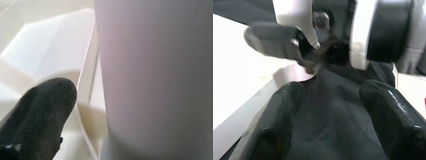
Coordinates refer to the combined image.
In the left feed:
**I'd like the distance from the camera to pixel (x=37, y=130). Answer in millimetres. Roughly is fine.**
65 millimetres

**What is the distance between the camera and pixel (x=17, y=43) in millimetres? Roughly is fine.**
220 millimetres

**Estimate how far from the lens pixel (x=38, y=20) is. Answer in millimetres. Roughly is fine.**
252 millimetres

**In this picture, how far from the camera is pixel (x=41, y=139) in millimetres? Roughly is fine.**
65 millimetres

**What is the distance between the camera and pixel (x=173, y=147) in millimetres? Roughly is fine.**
58 millimetres

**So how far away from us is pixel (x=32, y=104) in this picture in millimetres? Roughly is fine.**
70 millimetres

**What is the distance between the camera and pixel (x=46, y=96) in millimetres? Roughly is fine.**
75 millimetres

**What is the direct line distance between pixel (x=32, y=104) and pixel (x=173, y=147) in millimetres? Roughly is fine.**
45 millimetres

